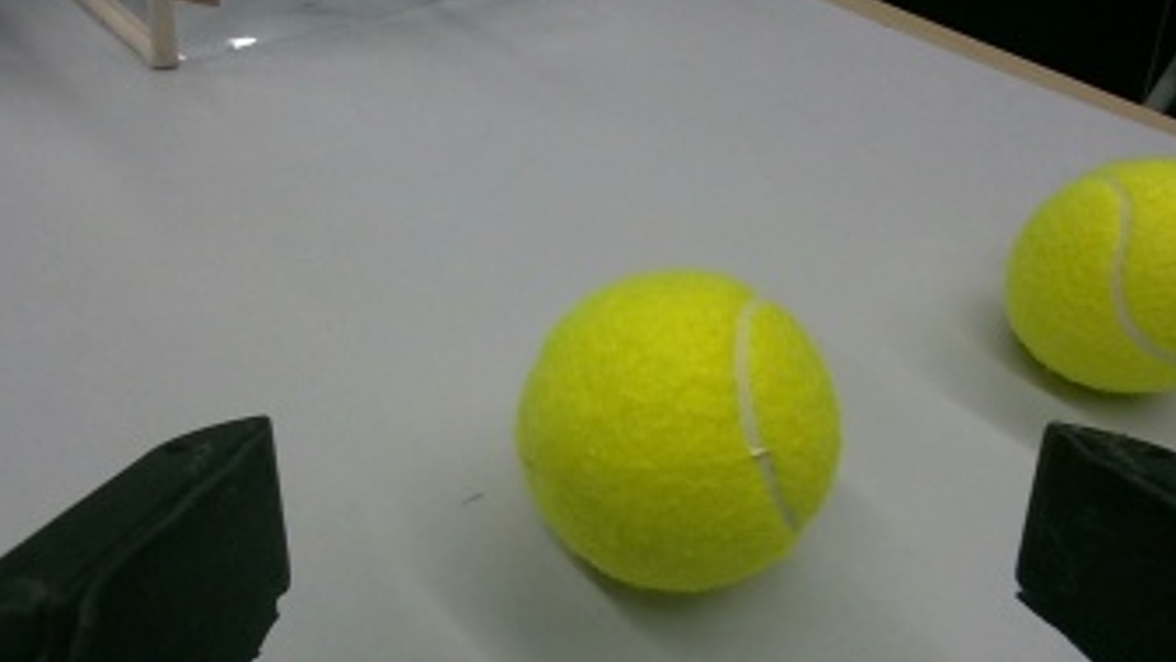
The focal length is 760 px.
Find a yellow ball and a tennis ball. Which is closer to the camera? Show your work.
Yellow ball: at (677, 422), depth ≈ 13.0 cm
Tennis ball: at (1153, 253), depth ≈ 18.9 cm
Comparison: 13.0 < 18.9
Answer: yellow ball
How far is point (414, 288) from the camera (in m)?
0.239
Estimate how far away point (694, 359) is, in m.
0.133
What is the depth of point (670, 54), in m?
0.381
